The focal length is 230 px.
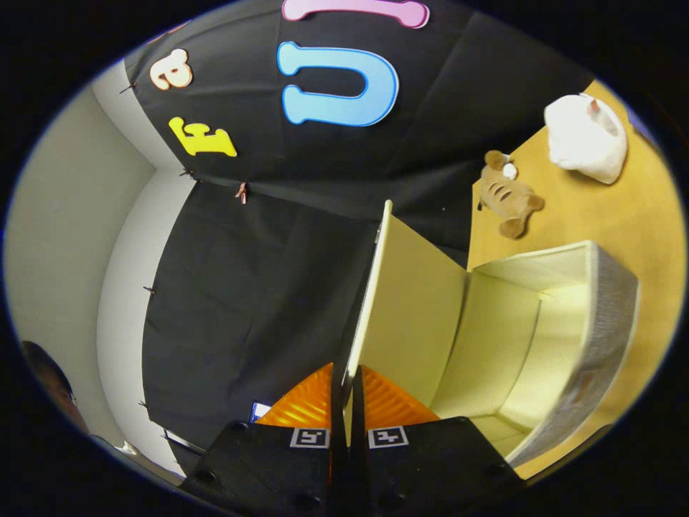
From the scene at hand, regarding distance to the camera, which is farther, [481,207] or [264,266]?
[264,266]

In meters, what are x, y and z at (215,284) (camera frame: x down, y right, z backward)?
(0.144, -0.644, -1.048)

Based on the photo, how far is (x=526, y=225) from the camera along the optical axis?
373 millimetres

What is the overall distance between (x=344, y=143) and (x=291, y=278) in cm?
67.8

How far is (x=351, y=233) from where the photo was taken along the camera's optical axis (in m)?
1.060

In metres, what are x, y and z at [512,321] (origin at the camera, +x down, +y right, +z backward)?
(0.088, 0.209, -0.230)

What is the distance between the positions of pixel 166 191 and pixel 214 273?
988 millimetres

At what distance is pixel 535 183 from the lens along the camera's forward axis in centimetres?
34.3

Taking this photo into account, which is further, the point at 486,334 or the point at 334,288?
the point at 334,288

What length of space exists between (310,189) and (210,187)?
70.1cm

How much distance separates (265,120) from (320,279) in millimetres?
764

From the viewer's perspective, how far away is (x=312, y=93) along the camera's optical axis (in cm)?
47.1

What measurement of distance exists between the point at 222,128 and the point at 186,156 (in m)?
0.465

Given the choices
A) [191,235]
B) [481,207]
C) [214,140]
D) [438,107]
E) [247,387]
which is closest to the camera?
[438,107]

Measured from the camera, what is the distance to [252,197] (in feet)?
3.799

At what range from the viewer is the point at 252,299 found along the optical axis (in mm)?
1022

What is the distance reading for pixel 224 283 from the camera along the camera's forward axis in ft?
3.434

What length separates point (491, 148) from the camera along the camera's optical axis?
0.499 m

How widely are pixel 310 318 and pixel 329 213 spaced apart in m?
0.558

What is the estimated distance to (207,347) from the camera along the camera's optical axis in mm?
963

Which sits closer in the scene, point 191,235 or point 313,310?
point 313,310

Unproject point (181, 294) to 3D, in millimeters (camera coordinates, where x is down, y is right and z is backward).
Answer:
(213, -876, -1036)

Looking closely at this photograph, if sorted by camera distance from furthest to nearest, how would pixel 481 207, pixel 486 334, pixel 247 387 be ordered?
pixel 247 387 → pixel 481 207 → pixel 486 334
